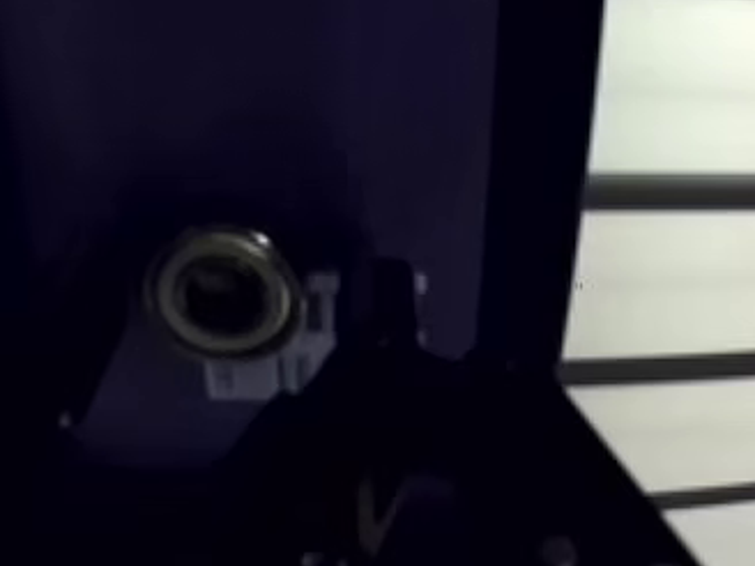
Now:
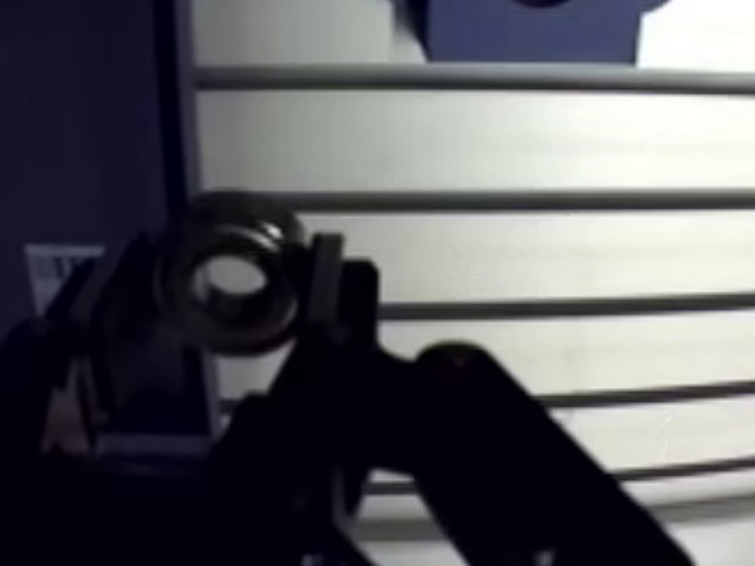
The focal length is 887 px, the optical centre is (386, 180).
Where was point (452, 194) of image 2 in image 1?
out of view
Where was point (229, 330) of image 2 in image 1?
moved
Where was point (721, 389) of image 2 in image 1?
out of view
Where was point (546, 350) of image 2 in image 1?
out of view
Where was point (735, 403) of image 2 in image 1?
out of view
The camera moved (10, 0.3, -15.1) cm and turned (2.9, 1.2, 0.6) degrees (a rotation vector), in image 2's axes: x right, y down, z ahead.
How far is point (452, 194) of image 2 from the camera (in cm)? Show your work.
In image 1: out of view, so can't triangulate
Estimated depth ≈ 34.6 cm
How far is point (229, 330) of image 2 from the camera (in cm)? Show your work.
In image 1: it moved, so can't triangulate
Estimated depth ≈ 17.5 cm
